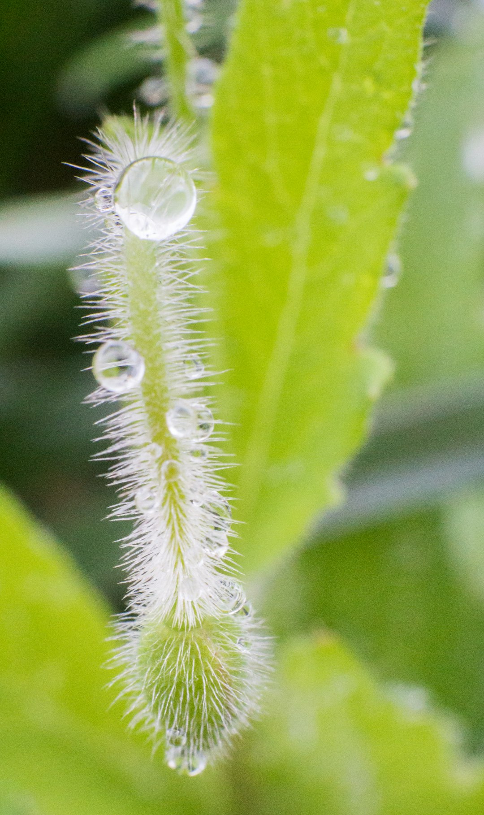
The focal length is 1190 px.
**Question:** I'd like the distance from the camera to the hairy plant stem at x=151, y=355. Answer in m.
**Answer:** Seen from the camera, the hairy plant stem at x=151, y=355 lies at a depth of 0.043m.

